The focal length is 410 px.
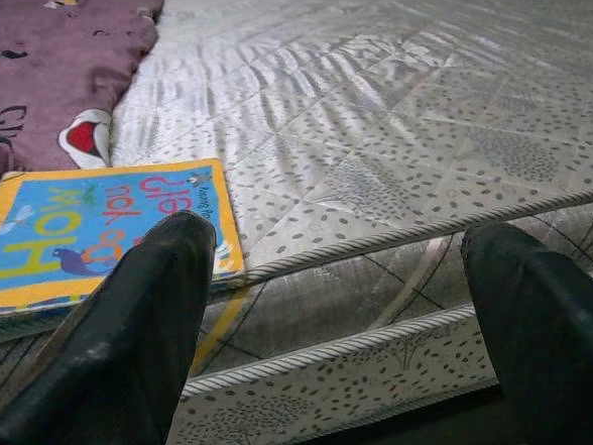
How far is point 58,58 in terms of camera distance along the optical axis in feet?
2.168

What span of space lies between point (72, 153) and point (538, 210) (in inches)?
17.01

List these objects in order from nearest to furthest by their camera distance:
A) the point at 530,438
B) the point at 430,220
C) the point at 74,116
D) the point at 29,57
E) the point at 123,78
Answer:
the point at 530,438 < the point at 430,220 < the point at 74,116 < the point at 123,78 < the point at 29,57

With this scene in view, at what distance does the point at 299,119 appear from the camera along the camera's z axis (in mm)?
488

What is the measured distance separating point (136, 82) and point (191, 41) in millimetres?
220

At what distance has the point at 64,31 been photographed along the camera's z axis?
81.4 cm

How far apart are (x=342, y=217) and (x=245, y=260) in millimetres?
88

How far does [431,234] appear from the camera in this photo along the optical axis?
0.313 m

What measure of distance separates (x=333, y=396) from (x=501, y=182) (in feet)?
0.782

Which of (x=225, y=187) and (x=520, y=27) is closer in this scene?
(x=225, y=187)

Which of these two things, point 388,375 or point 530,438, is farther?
point 388,375

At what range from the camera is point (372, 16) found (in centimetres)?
86.9

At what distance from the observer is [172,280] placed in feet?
0.238

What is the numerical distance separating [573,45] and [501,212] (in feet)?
1.655

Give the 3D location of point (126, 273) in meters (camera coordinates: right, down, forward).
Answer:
(-0.028, 0.009, 0.069)

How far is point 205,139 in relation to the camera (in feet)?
1.521

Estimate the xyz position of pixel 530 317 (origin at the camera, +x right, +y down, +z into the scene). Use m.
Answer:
(0.041, 0.017, 0.071)

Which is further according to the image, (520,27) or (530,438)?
(520,27)

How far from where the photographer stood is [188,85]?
608mm

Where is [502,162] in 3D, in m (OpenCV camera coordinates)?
(0.196, -0.057, 0.384)

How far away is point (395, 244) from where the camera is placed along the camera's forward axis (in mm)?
308

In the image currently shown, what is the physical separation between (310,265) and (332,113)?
256 mm

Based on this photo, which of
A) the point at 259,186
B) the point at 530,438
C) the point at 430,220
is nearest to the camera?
the point at 530,438
